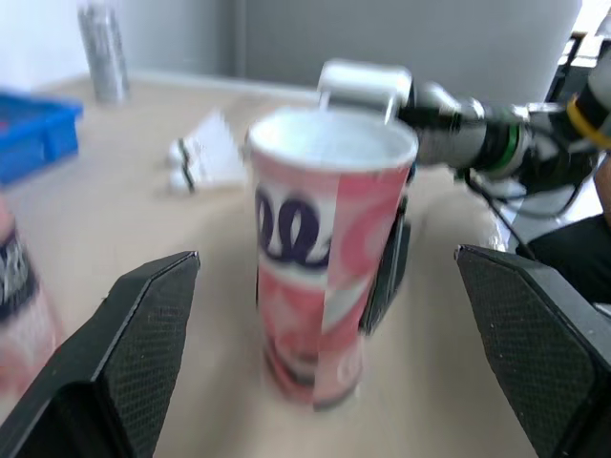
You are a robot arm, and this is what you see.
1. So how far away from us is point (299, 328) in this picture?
Roughly 170 millimeters from the viewpoint.
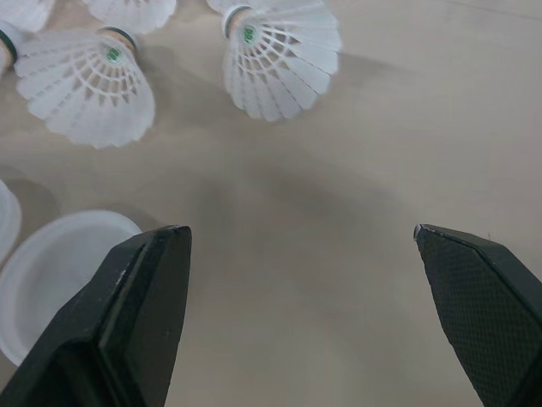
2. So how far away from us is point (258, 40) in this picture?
Roughly 171 millimeters from the viewpoint.
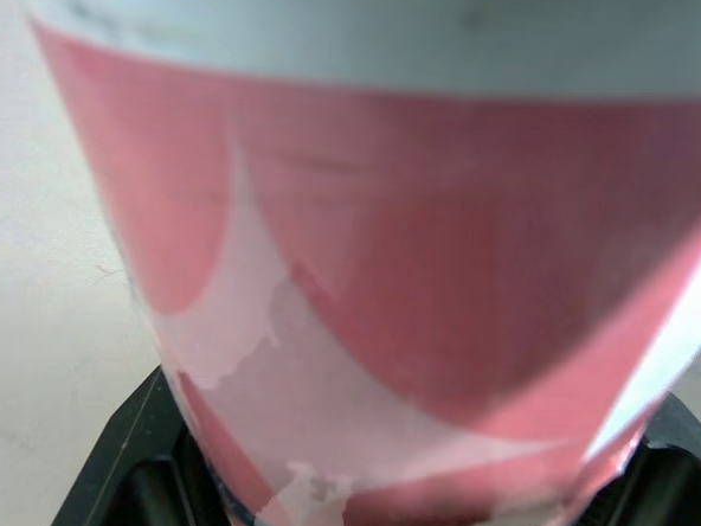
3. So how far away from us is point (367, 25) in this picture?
Roughly 63 millimeters from the viewpoint.
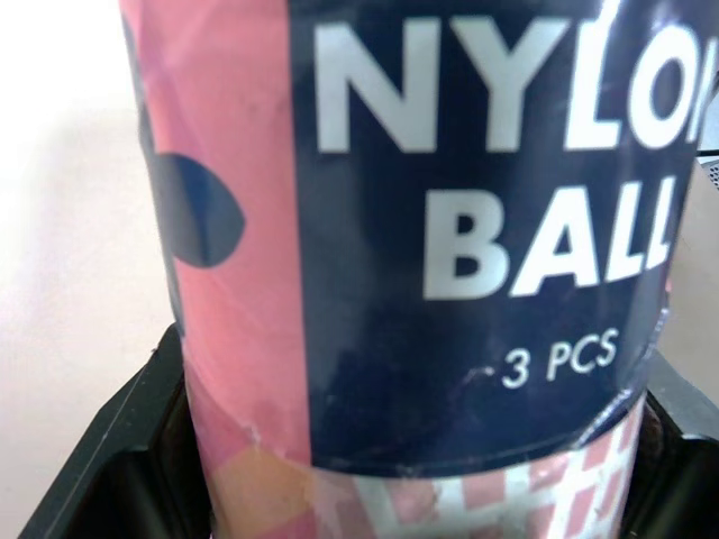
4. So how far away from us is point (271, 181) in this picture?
Roughly 48 millimeters from the viewpoint.
